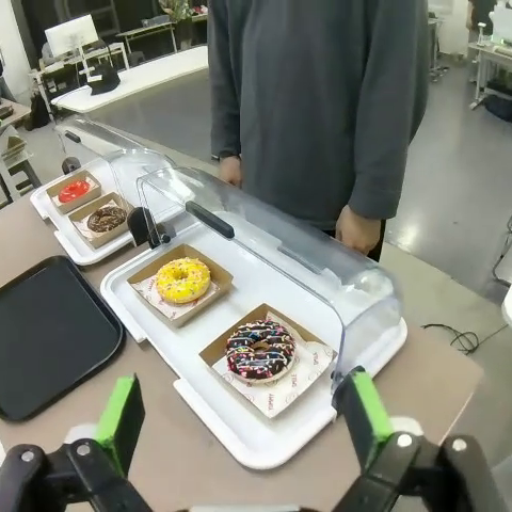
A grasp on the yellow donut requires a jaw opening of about 3.4 in.
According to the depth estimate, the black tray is 24.9 in from the camera.
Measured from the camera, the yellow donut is 24.5 in away.
